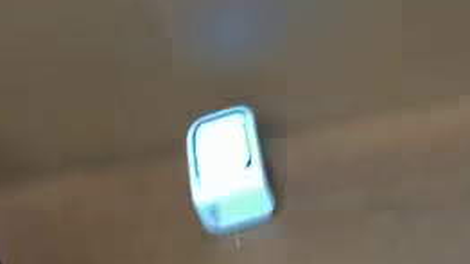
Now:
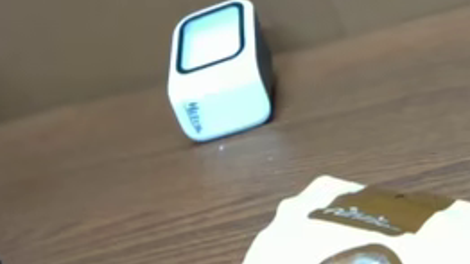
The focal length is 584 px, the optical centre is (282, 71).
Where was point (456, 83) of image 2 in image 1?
[414, 190]
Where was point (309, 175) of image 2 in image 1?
out of view
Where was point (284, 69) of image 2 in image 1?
[273, 155]
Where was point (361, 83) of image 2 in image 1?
[341, 180]
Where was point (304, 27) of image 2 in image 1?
[285, 116]
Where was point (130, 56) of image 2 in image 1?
[133, 135]
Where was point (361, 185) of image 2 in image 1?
out of view
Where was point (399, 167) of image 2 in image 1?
out of view
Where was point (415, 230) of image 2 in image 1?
out of view
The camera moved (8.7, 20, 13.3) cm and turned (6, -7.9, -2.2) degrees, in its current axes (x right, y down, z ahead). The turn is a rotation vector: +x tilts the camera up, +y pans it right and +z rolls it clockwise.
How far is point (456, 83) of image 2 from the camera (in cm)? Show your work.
Same point in image 1: (414, 190)
Lens distortion: small
With the camera's turn undone = (414, 190) rotated by (-6, 7.9, 2.2) degrees = (501, 269)
Shift in y = 269 - 83 = 186 px
Pixels from centre = 269 - 71 = 198 px
Depth = (focal length * move down - pixels from centre * move ahead) / shift = (584 * 20 - 198 * 13.3) / 186 = (11680 - 2633.4) / 186 = 9046.6 / 186 = 48.6 cm
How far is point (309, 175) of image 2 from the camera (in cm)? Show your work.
Same point in image 1: out of view, so can't triangulate
Estimated depth: about 44.6 cm
